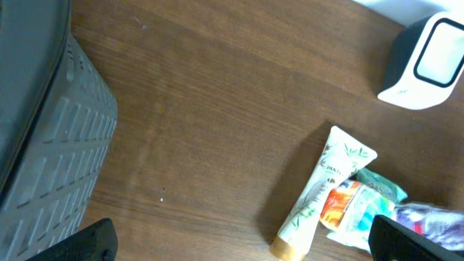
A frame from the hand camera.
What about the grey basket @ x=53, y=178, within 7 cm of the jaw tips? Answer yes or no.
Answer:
No
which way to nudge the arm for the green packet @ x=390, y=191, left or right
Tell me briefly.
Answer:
I'm going with right.
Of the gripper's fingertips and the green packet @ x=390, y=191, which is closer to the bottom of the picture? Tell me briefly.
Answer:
The gripper's fingertips are closer to the bottom edge than the green packet @ x=390, y=191.
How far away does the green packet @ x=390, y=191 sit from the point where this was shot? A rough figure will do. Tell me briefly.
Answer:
About 39 cm from the camera.
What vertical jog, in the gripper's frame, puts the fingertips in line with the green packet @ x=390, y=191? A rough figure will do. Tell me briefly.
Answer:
Go 17 cm down.
